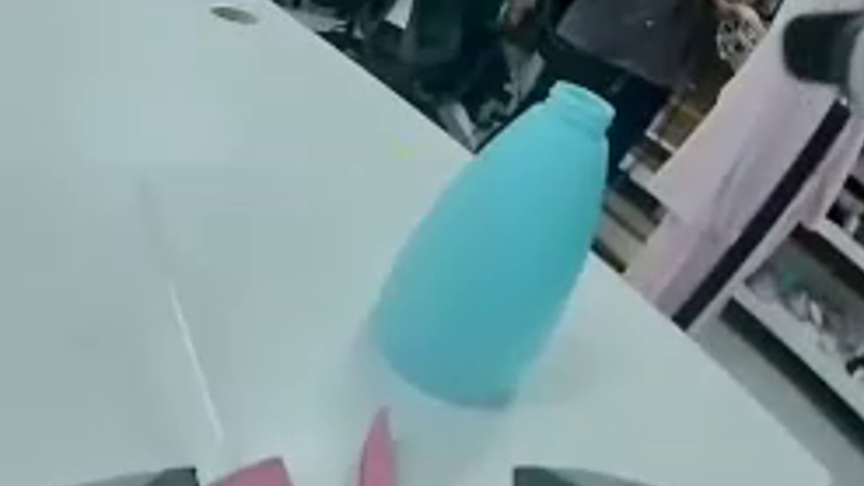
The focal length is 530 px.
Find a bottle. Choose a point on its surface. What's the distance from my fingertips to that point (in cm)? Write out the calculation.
Where the fingertips would meet: pixel (397, 462), depth ~ 11.0 cm
Bottle: pixel (484, 274), depth ~ 20.7 cm
Ahead = object depth - fingertip depth = 20.7 - 11.0 = 9.7 cm
Right of the fingertips ~ 4.1 cm
Down from the fingertips ~ -3.1 cm
Distance = sqrt(ahead**2 + right**2 + down**2) = sqrt(9.7**2 + 4.1**2 + (-3.1)**2) = 11.0 cm
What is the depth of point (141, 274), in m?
0.250
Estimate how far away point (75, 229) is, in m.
0.258
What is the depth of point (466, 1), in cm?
196.0
